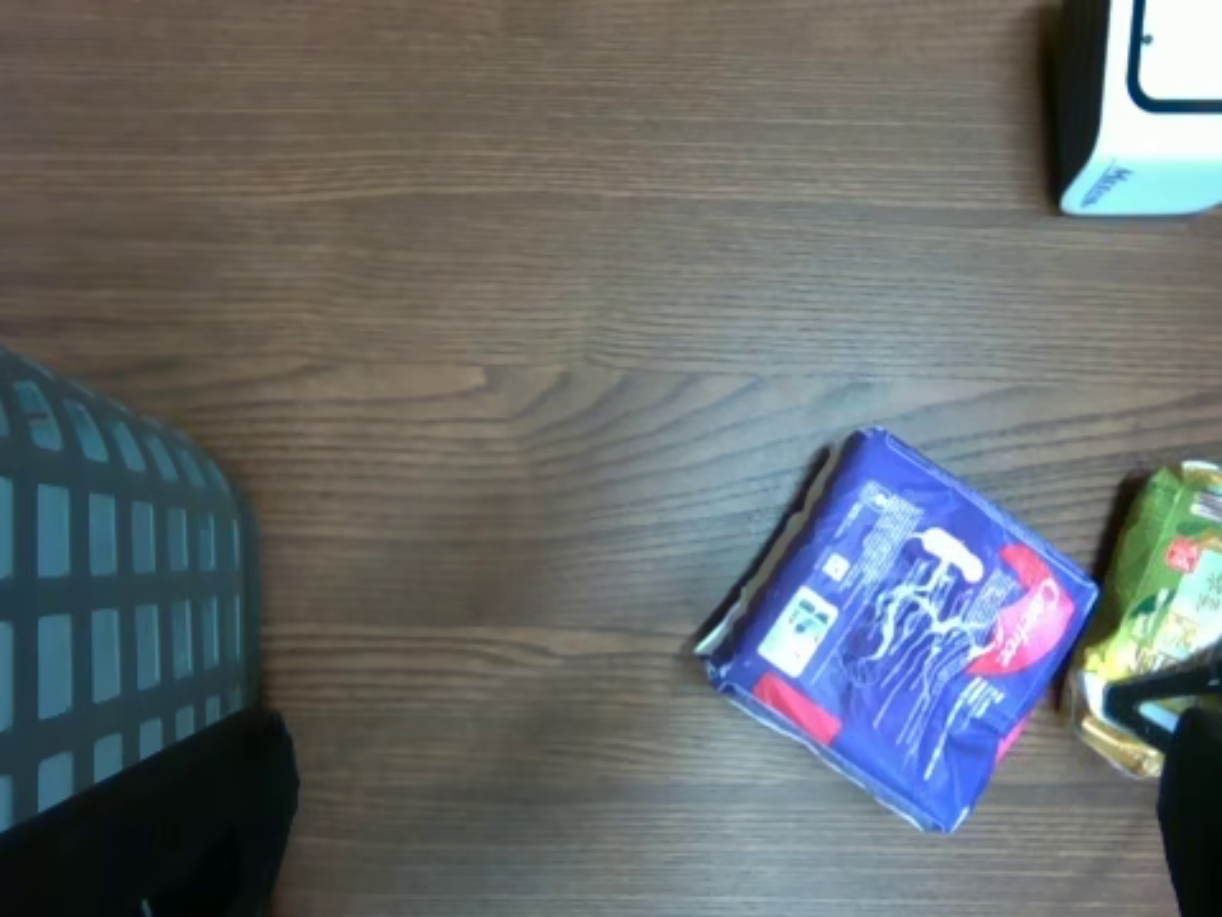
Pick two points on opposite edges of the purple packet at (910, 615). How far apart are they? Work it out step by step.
Actual size ~ 12.6 cm
Edges: (817, 753), (988, 502)
Size in the image = sqrt((988 - 817)**2 + (753 - 502)**2) = 304 px
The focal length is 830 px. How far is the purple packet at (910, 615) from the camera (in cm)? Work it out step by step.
Depth = focal length * actual size / size in the image = 830 * 12.6 / 304 = 34.4 cm
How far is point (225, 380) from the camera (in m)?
0.39
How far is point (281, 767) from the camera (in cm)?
9.4
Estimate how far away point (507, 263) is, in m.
0.41
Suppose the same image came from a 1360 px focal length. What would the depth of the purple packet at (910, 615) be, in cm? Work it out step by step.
Depth = focal length * actual size / size in the image = 1360 * 12.6 / 304 = 56.4 cm
